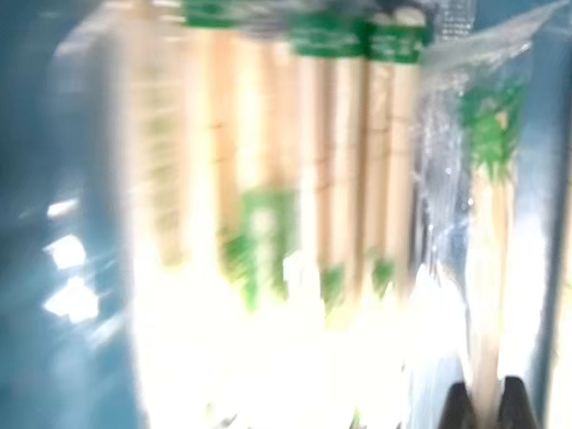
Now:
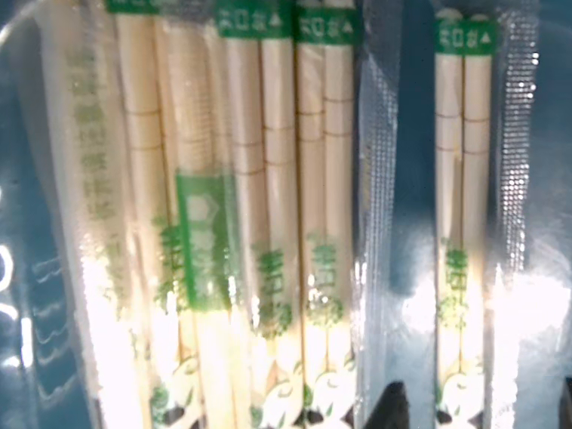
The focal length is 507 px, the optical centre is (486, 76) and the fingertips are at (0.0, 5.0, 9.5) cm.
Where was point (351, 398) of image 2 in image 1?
[402, 411]
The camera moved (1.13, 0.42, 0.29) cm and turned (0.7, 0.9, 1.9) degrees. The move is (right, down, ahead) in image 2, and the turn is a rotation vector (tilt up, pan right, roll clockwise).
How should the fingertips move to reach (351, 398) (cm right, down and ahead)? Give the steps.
In image 1: (402, 411)
Lens distortion: small
With the camera's turn undone = (402, 411) rotated by (-0.7, -0.9, -1.9) degrees = (404, 424)
Shift in x = 404 − 351 = 53 px
Pixels from centre = 404 − 486 = -82 px
Depth = (focal length × move right − pixels from centre × move ahead) / shift = (507 × 1.13 − (-82) × 0.29) / 53 = (572.91 − (-23.78)) / 53 = 596.69 / 53 = 11.3 cm
Right of the camera ≈ -3.0 cm
Down from the camera ≈ 6.7 cm
Offset = (right, down, depth) − fingertips = (-3.0, 6.7, 11.3) − (0.0, 5.0, 9.5) = (-3.0, 1.7, 1.8) cm
Between the fingers? no
